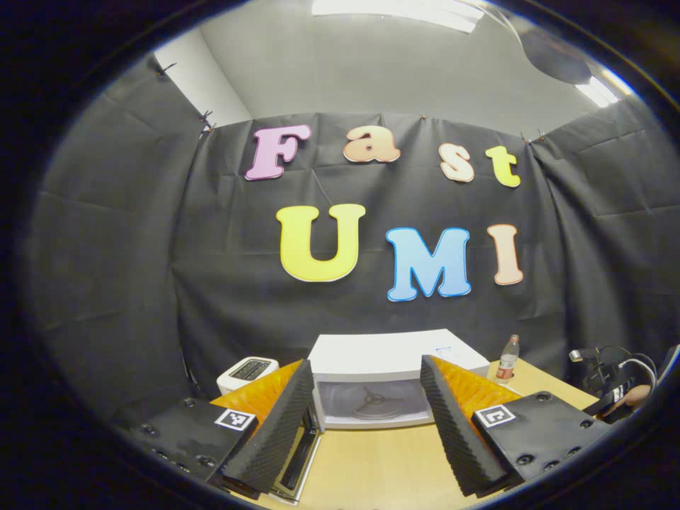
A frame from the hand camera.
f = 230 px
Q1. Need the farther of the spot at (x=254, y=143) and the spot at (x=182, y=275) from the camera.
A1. the spot at (x=254, y=143)

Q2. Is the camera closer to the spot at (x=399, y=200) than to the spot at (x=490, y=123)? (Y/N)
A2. Y

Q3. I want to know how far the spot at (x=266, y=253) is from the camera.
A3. 86.0 cm

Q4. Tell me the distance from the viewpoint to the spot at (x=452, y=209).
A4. 88.4 cm

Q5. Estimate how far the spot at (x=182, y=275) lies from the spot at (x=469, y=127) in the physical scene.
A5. 167.2 cm

